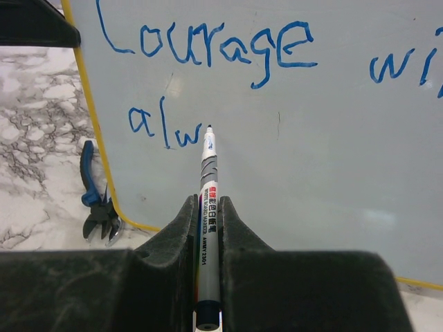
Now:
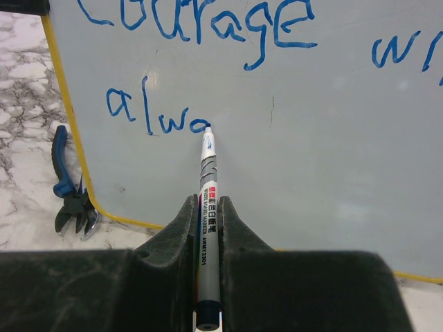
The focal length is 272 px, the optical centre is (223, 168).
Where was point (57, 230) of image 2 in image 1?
[85, 236]
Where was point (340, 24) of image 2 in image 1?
[337, 45]
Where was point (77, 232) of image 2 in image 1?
[102, 238]
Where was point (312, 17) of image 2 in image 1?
[311, 40]
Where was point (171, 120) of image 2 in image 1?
[186, 134]
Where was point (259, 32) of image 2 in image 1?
[263, 55]
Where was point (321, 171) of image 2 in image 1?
[328, 181]
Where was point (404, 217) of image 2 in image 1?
[414, 225]
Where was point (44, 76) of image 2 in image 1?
[73, 96]
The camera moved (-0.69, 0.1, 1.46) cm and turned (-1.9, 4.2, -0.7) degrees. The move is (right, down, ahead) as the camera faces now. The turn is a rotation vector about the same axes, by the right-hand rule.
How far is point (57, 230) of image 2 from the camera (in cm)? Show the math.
Same point in image 1: (85, 236)
Lens distortion: small
Corrected for the turn = (85, 236) rotated by (1.9, -4.2, 0.7) degrees = (59, 227)
Disparity in y = 227 - 230 = -3 px, too small to triangulate
Estimated depth: about 26.9 cm
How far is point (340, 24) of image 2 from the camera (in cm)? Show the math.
Same point in image 1: (337, 45)
Lens distortion: small
Corrected for the turn = (337, 45) rotated by (1.9, -4.2, 0.7) degrees = (317, 39)
Disparity in x = 317 - 340 = -23 px
Pixels from centre = 317 - 223 = 94 px
Depth = (focal length * move right - pixels from centre * move ahead) / disparity = (272 * (-0.69) - 94 * 1.46) / (-23) = (-187.68 - 137.24) / (-23) = -324.92 / (-23) = 14.1 cm
